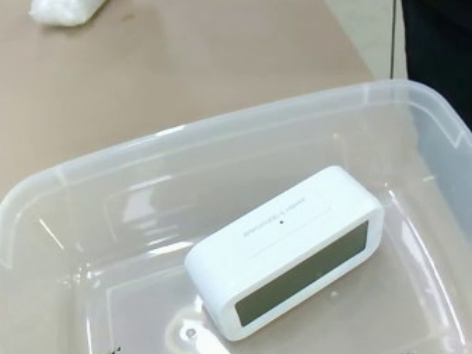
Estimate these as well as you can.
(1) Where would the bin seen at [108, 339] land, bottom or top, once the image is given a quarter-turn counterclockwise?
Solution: Bottom.
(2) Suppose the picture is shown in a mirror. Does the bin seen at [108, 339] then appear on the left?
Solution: No.
